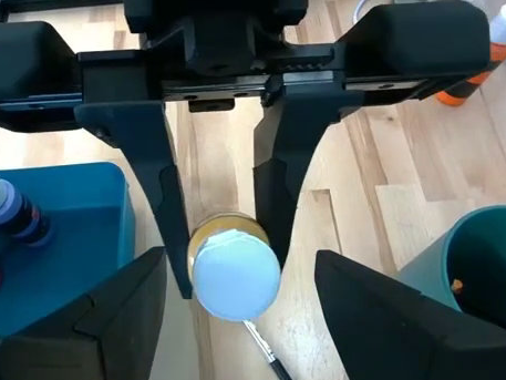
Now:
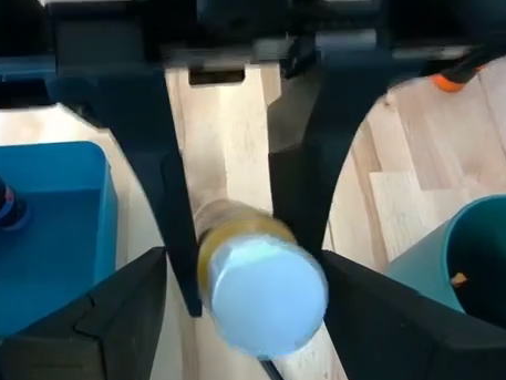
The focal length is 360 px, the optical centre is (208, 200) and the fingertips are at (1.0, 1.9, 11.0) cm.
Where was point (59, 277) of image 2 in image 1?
[81, 289]
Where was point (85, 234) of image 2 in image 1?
[105, 248]
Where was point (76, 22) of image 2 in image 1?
[98, 66]
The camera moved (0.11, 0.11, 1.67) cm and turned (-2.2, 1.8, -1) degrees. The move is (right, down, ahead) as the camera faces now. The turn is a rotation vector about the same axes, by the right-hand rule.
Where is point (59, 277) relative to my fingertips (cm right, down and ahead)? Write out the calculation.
Same point in image 1: (81, 289)
Lens distortion: small
With the camera's turn undone = (81, 289) rotated by (2.2, -1.8, 1) degrees = (68, 273)
Shift in x = 68 - 59 = 9 px, too small to triangulate
Estimated depth ≈ 29.8 cm
Right of the camera ≈ -12.5 cm
Down from the camera ≈ 6.4 cm
Offset = (right, down, depth) - fingertips = (-12.5, 6.4, 29.8) - (1.0, 1.9, 11.0) = (-13.5, 4.5, 18.8) cm
Between the fingers? no
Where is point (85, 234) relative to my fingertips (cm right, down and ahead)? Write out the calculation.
Same point in image 1: (105, 248)
Lens distortion: small
With the camera's turn undone = (105, 248) rotated by (2.2, -1.8, 1) degrees = (92, 232)
Shift in x = 92 - 85 = 7 px, too small to triangulate
Estimated depth ≈ 31.1 cm
Right of the camera = (x - centre x) * depth / focal length = (85 - 208) * 31.1 / 360 = -10.6 cm
Down from the camera = (y - centre y) * depth / focal length = (234 - 200) * 31.1 / 360 = 2.9 cm
Offset = (right, down, depth) - fingertips = (-10.6, 2.9, 31.1) - (1.0, 1.9, 11.0) = (-11.6, 1.0, 20.1) cm
Between the fingers? no
